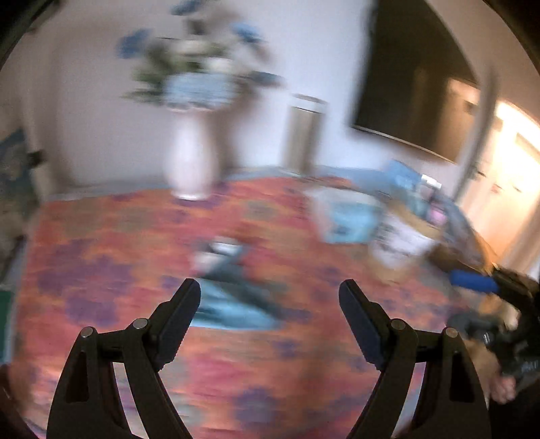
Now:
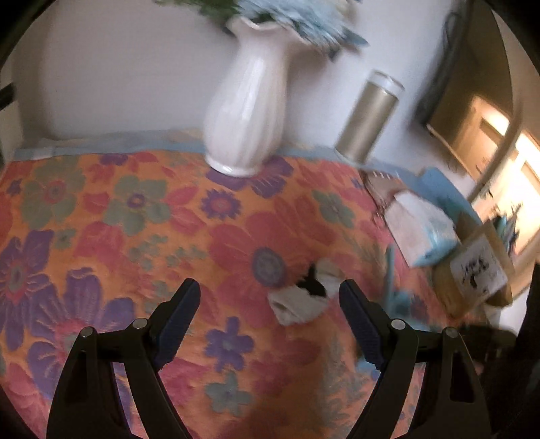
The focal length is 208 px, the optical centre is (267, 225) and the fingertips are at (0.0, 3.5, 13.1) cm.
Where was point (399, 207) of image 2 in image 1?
[316, 202]
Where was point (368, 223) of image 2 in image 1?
[289, 217]
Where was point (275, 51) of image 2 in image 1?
[193, 120]
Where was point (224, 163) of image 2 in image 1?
[183, 192]
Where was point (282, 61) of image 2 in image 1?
[202, 122]
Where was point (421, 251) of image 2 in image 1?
[330, 231]
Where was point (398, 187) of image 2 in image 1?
[323, 186]
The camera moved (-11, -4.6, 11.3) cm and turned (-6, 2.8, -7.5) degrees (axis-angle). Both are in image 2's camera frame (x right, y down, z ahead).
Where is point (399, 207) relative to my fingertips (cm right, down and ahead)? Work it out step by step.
Match in image 1: (316, 202)
Lens distortion: too large to triangulate
Estimated depth ≈ 24.4 cm
Right of the camera ≈ 18.1 cm
Down from the camera ≈ -2.4 cm
Offset = (right, down, depth) − fingertips = (18.1, -2.4, 24.4) − (0.0, 3.5, 13.1) = (18.1, -5.9, 11.3) cm
Between the fingers? no
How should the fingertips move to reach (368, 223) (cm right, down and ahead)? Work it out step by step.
Match in image 1: (289, 217)
Lens distortion: too large to triangulate
Estimated depth ≈ 25.5 cm
Right of the camera ≈ 13.4 cm
Down from the camera ≈ -0.3 cm
Offset = (right, down, depth) − fingertips = (13.4, -0.3, 25.5) − (0.0, 3.5, 13.1) = (13.4, -3.8, 12.4) cm
Between the fingers? no
